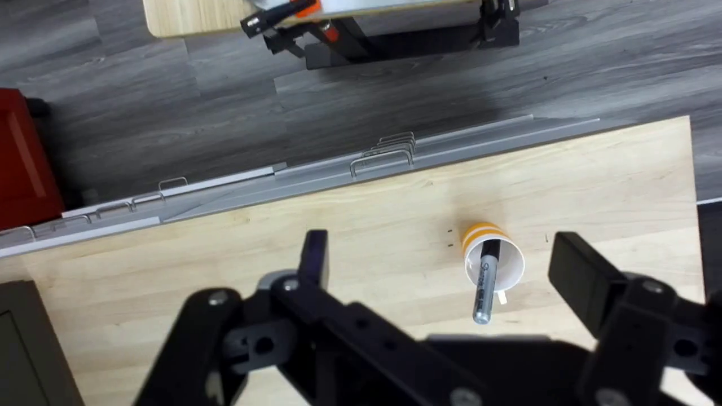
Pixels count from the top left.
Input: Identify whichever of the surface at column 188, row 143 and the surface at column 630, row 256 lies farther from the camera.
Output: the surface at column 188, row 143
Input: Need depth of the surface at column 284, row 239 from the camera. Measure in cm.
Output: 63.6cm
Input: Give me the depth of the surface at column 544, row 180. Measure in cm.
Output: 56.7cm
Input: For this image, determine the depth of the surface at column 416, row 51. Measure in cm.
Output: 140.7cm
Input: Tell me how far into the scene the surface at column 3, row 286 sits, measured from the camera. Measure in cm.
Output: 68.3cm
Input: Not the pixel distance, the real one: how far is the surface at column 284, row 239 from the surface at column 416, row 51? Measure in cm.
Output: 100.9cm
Input: Tell me the distance between the camera and the surface at column 167, row 278. Measure in cm.
Output: 67.8cm
